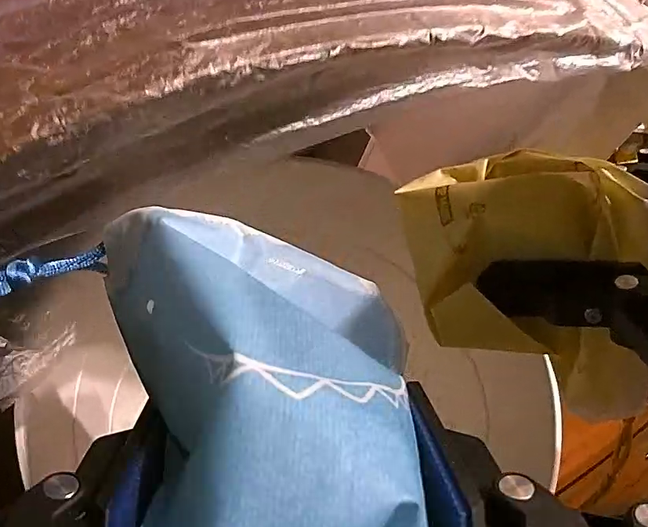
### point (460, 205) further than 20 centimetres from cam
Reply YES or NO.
NO

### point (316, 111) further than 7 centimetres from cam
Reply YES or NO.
YES

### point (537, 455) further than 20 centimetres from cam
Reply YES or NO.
YES

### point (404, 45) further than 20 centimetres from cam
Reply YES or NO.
NO

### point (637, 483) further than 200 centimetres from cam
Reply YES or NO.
NO

